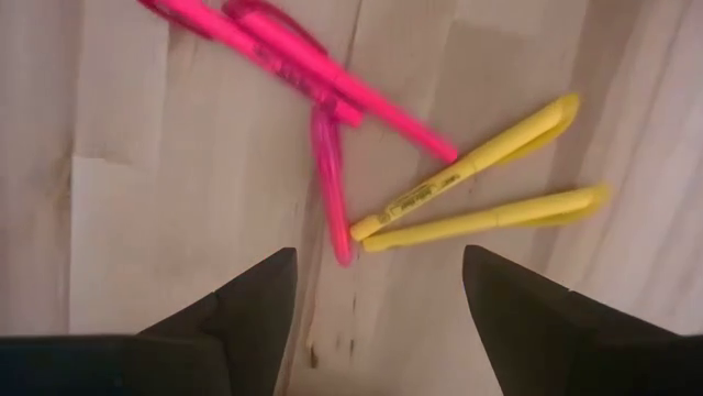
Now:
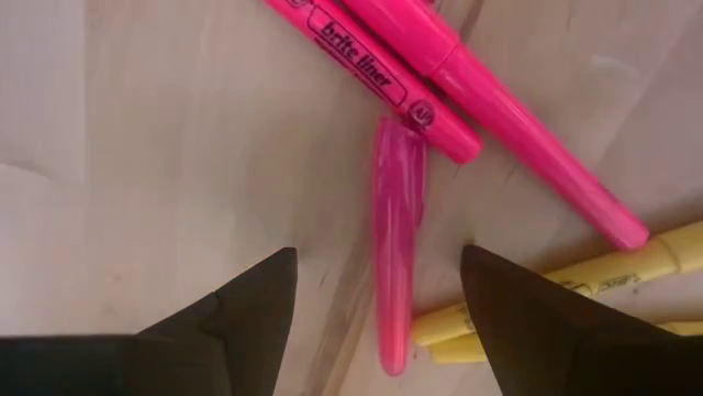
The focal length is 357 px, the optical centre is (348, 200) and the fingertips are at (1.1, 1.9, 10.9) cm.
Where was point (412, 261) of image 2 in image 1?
[342, 194]
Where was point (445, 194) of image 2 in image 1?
[353, 149]
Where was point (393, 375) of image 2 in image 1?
[347, 267]
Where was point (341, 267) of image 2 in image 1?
[304, 199]
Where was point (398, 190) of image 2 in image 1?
[327, 153]
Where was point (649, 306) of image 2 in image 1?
[486, 201]
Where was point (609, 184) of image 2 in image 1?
[436, 130]
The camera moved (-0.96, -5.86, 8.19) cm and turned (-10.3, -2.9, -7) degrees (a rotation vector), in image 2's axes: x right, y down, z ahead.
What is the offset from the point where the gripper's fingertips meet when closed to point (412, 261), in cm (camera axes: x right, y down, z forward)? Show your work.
In image 1: (342, 194)
Lens distortion: small
Without the rotation = (342, 194) rotated by (10.3, 2.9, 7) degrees = (365, 129)
Shift in y = 129 - 261 = -132 px
Pixels from centre = 129 - 200 = -71 px
Depth = (focal length · move down - pixels from centre · move ahead) / shift = (357 · (-5.86) - (-71) · 8.19) / (-132) = (-2092.02 - (-581.49)) / (-132) = -1510.53 / (-132) = 11.4 cm
Right of the camera = (x - centre x) · depth / focal length = (412 - 348) · 11.4 / 357 = 2.0 cm
Down from the camera = (y - centre y) · depth / focal length = (261 - 200) · 11.4 / 357 = 1.9 cm
Offset = (right, down, depth) - fingertips = (2.0, 1.9, 11.4) - (1.1, 1.9, 10.9) = (0.9, 0.0, 0.5) cm
Between the fingers? yes
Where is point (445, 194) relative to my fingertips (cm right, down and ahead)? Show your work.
In image 1: (353, 149)
Lens distortion: small
Without the rotation = (353, 149) rotated by (10.3, 2.9, 7) degrees = (382, 83)
Shift in y = 83 - 194 = -111 px
Pixels from centre = 83 - 200 = -117 px
Depth = (focal length · move down - pixels from centre · move ahead) / shift = (357 · (-5.86) - (-117) · 8.19) / (-111) = (-2092.02 - (-958.23)) / (-111) = -1133.79 / (-111) = 10.2 cm
Right of the camera = (x - centre x) · depth / focal length = (445 - 348) · 10.2 / 357 = 2.8 cm
Down from the camera = (y - centre y) · depth / focal length = (194 - 200) · 10.2 / 357 = -0.2 cm
Offset = (right, down, depth) - fingertips = (2.8, -0.2, 10.2) - (1.1, 1.9, 10.9) = (1.7, -2.1, -0.7) cm
Between the fingers? no
